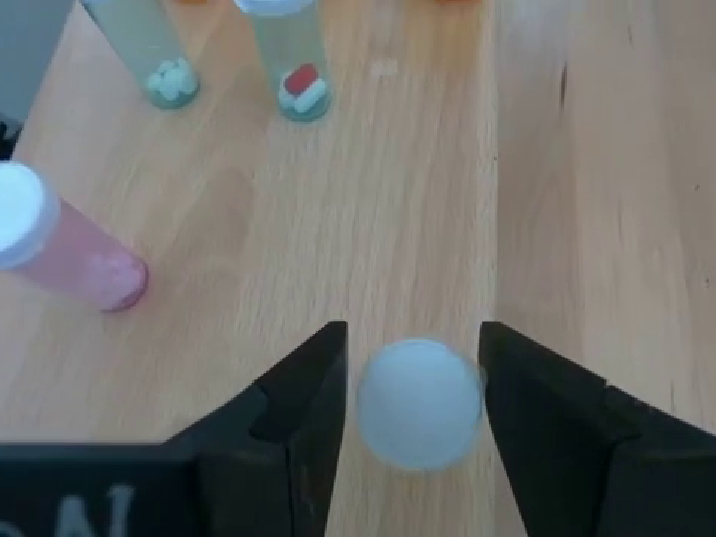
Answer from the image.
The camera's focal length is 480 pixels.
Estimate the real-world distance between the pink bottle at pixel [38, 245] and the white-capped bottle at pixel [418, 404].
10.3 cm
